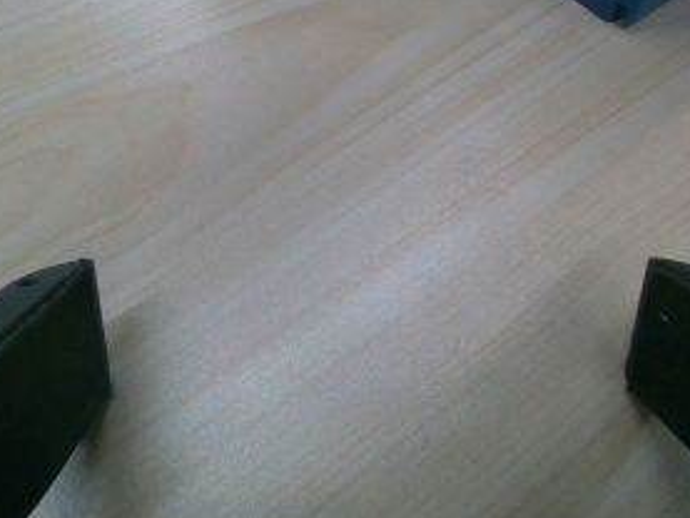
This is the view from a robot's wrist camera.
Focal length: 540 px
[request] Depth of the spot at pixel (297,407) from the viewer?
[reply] 9.9 centimetres
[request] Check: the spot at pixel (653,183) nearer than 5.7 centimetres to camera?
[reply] no
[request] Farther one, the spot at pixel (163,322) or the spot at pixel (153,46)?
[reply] the spot at pixel (153,46)
